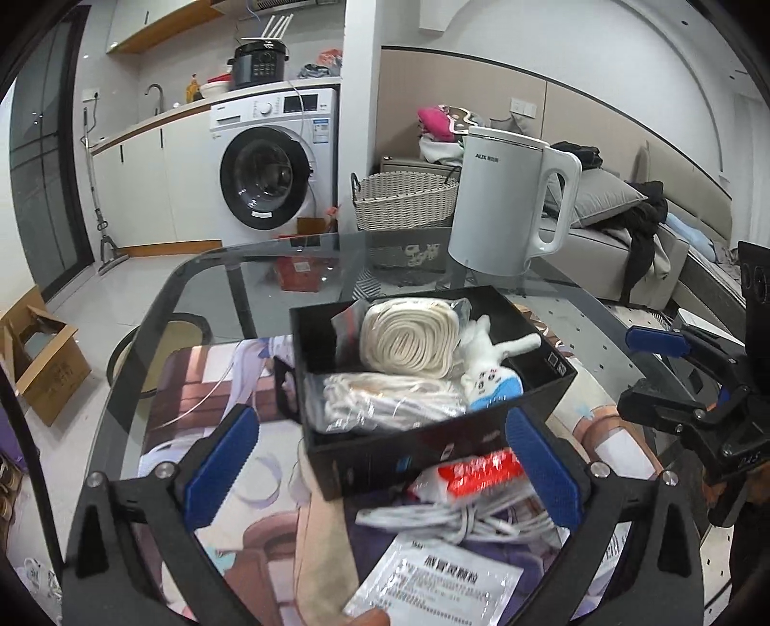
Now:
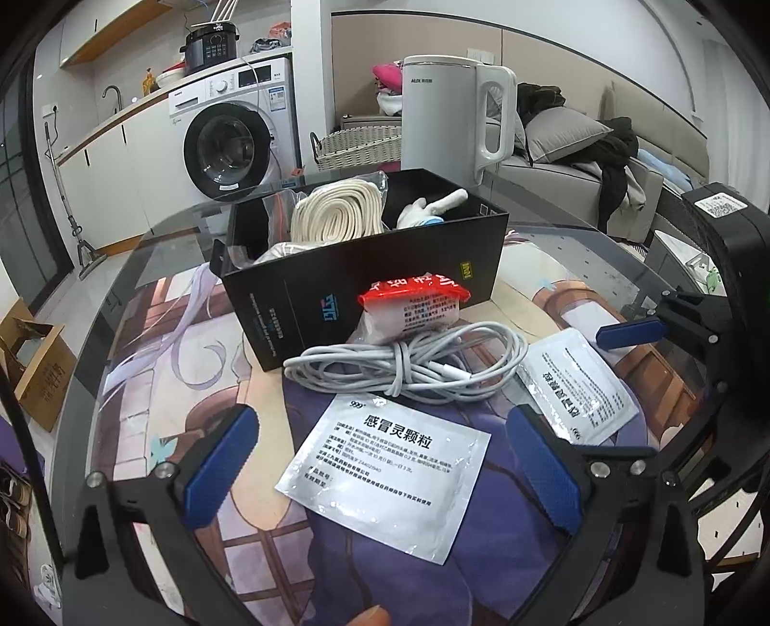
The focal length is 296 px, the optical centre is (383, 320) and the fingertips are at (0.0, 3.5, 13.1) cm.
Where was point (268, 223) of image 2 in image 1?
[337, 339]
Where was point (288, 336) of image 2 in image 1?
[357, 481]
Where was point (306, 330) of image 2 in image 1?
[375, 477]
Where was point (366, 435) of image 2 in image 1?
[426, 573]
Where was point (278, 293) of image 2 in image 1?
[360, 460]
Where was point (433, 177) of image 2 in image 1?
[503, 300]
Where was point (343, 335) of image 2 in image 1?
[409, 477]
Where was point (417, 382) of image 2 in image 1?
[474, 533]
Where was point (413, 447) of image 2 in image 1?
[463, 583]
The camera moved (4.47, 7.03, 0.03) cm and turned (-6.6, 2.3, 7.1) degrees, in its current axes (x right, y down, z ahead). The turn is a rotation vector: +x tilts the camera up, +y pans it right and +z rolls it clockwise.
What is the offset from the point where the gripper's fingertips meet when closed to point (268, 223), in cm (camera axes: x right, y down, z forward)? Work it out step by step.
Same point in image 1: (337, 339)
Lens distortion: too large to triangulate
Estimated depth ≈ 21.3 cm
Right of the camera ≈ -9.1 cm
Down from the camera ≈ -7.6 cm
From the fingertips = (right, down, depth) - fingertips = (-9.1, -7.6, 21.3) - (0.0, 3.5, 13.1) = (-9.1, -11.1, 8.2) cm
Between the fingers? no
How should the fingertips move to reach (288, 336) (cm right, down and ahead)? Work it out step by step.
Same point in image 1: (357, 481)
Lens distortion: too large to triangulate
Estimated depth ≈ 16.4 cm
Right of the camera = (x - centre x) · depth / focal length = (288 - 383) · 16.4 / 296 = -5.3 cm
Down from the camera = (y - centre y) · depth / focal length = (336 - 320) · 16.4 / 296 = 0.9 cm
From the fingertips = (right, down, depth) - fingertips = (-5.3, 0.9, 16.4) - (0.0, 3.5, 13.1) = (-5.3, -2.6, 3.3) cm
Between the fingers? no
